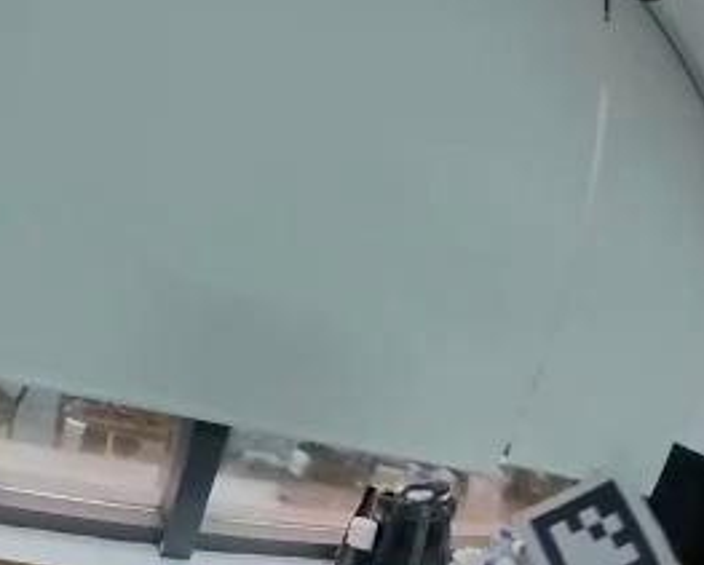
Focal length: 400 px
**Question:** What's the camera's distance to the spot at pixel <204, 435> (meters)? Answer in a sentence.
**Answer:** The spot at pixel <204, 435> has a depth from the camera of 0.715 meters.

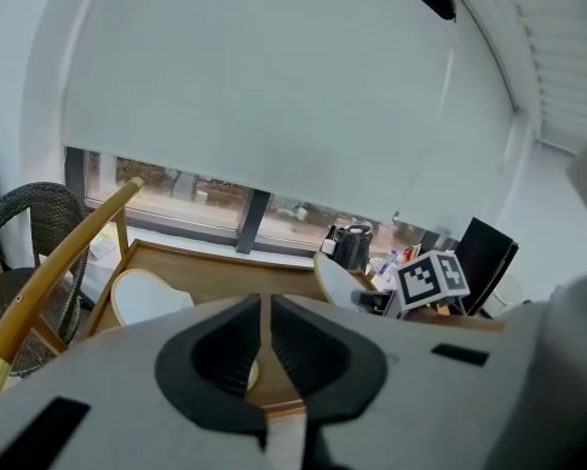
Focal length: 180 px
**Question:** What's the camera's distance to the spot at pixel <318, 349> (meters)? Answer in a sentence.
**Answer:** The spot at pixel <318, 349> has a depth from the camera of 0.078 meters.

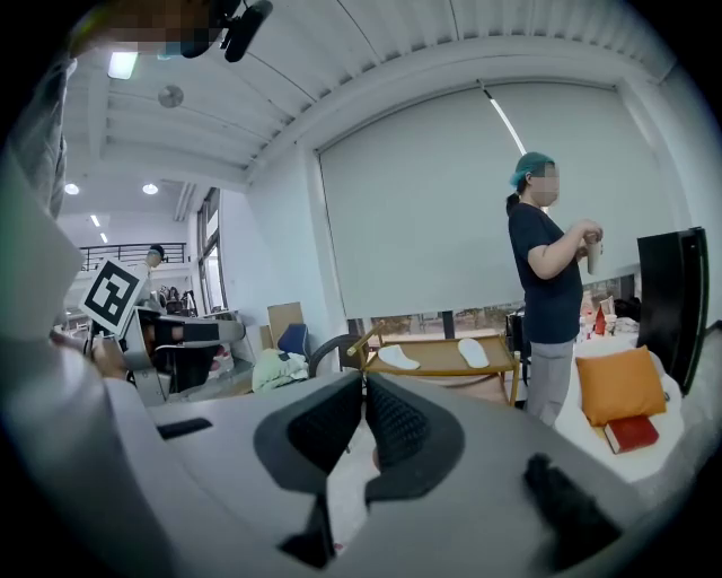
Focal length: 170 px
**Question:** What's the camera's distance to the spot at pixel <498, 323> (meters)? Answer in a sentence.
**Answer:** The spot at pixel <498, 323> has a depth from the camera of 1.183 meters.

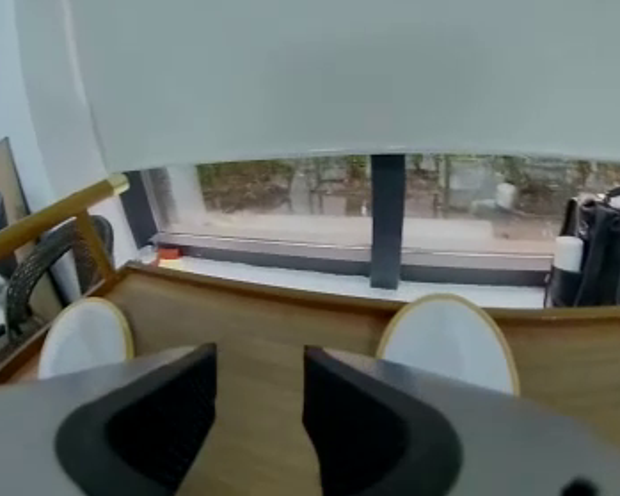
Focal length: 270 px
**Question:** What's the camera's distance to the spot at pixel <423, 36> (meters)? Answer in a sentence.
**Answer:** The spot at pixel <423, 36> has a depth from the camera of 0.394 meters.

